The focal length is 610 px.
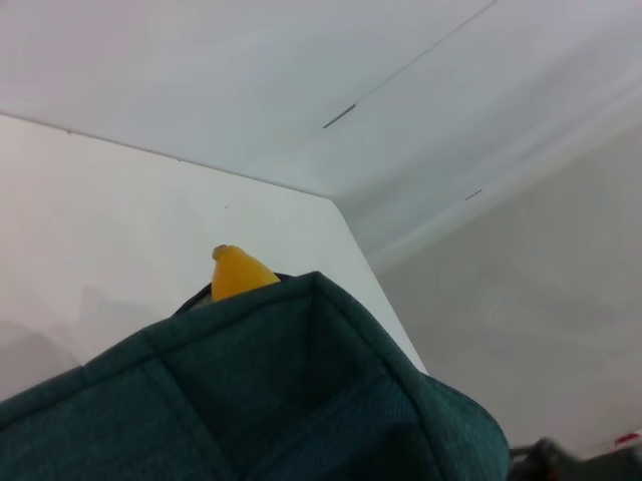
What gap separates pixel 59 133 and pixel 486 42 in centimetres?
42.6

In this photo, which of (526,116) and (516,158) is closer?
(526,116)

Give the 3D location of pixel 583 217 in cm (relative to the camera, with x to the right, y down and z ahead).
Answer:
(62.5, -5.9, 143.5)

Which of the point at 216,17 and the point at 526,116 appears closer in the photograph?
the point at 216,17

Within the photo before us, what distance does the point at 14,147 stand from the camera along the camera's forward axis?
40.5 centimetres

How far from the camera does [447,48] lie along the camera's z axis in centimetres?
61.1

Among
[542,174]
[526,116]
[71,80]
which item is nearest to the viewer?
[71,80]

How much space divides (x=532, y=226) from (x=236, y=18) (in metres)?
1.202

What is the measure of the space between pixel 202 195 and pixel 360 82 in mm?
188

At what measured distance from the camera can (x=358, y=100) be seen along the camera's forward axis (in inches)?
24.76

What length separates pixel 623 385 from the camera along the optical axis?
1.442 metres

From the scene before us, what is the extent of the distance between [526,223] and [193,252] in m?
1.144

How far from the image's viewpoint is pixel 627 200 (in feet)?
4.581

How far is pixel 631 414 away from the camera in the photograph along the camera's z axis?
1.441 meters

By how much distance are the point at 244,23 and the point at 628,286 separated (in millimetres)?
1271

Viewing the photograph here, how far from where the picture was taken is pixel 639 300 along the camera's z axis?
4.625ft

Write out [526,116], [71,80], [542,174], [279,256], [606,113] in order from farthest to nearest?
1. [542,174]
2. [606,113]
3. [526,116]
4. [279,256]
5. [71,80]

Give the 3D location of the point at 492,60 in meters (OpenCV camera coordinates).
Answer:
(0.197, -0.204, 0.684)

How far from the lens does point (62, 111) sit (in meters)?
0.438

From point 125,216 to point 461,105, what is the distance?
0.476 m

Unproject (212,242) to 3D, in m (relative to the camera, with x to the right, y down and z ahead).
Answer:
(-0.092, -0.001, 0.550)

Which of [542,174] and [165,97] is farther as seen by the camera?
[542,174]

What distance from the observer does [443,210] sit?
4.218 feet
